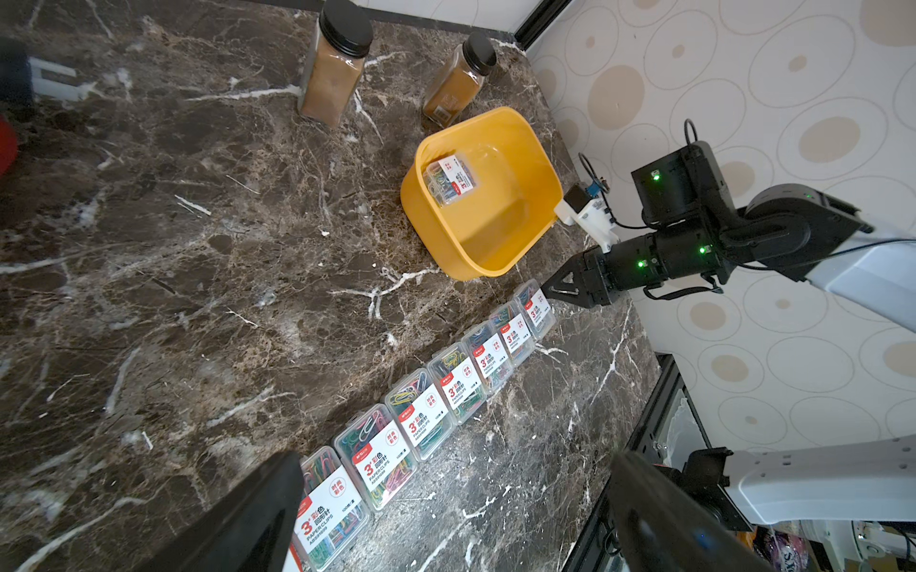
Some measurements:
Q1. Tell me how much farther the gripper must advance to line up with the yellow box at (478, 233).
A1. 36.6 cm

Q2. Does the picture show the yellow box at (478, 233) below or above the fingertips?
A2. above

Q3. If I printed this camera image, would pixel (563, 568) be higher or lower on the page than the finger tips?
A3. lower

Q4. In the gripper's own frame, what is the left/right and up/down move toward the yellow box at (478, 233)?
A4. 3.4 cm to the right and 5.2 cm down

